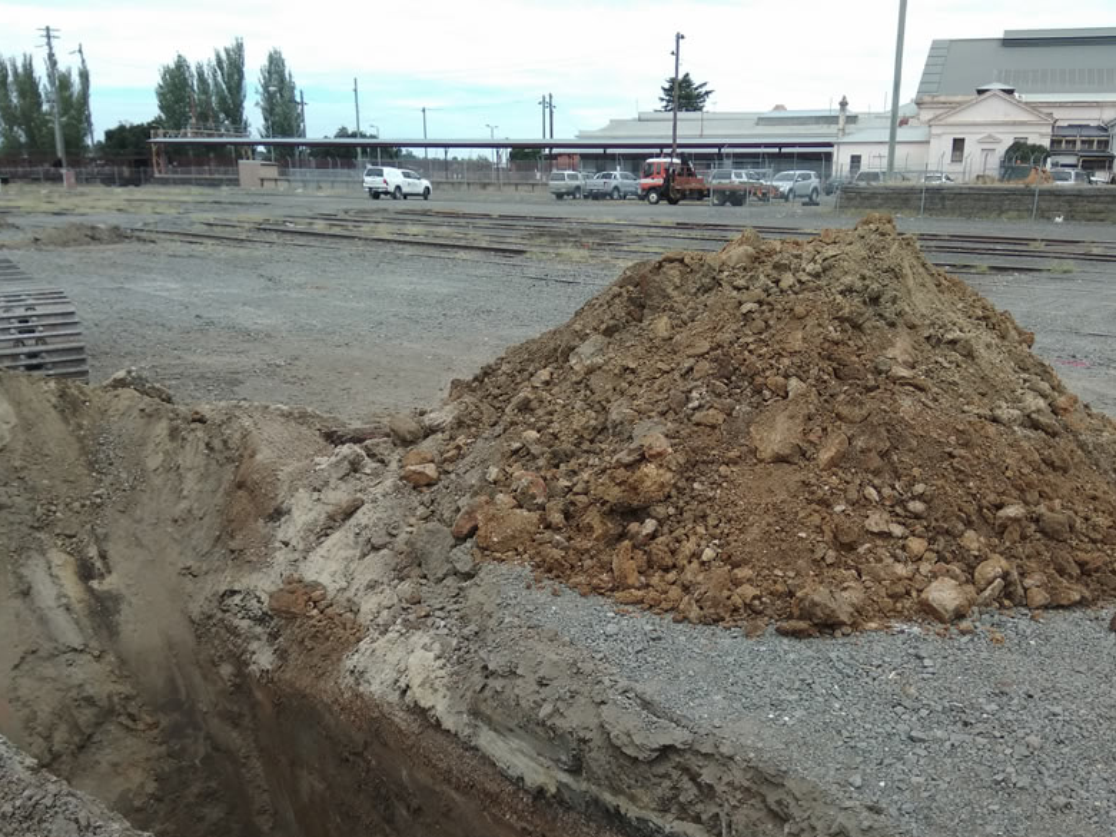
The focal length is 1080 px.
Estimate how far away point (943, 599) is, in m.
5.074
